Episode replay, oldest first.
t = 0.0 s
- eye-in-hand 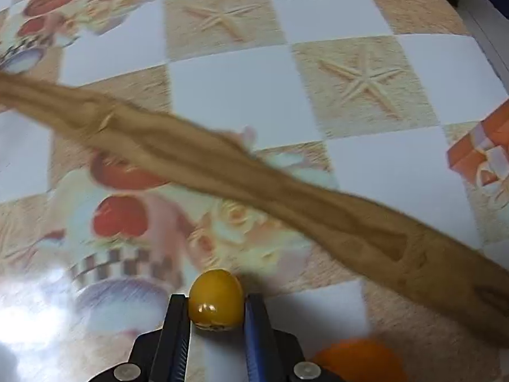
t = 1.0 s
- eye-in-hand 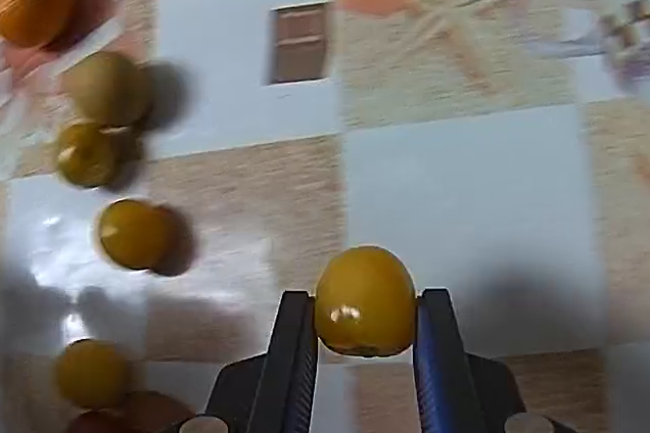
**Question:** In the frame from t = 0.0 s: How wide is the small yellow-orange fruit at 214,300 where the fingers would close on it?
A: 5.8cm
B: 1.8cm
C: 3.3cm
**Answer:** B

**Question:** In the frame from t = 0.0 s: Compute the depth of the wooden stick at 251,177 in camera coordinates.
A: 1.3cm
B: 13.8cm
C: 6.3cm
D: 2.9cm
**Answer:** B

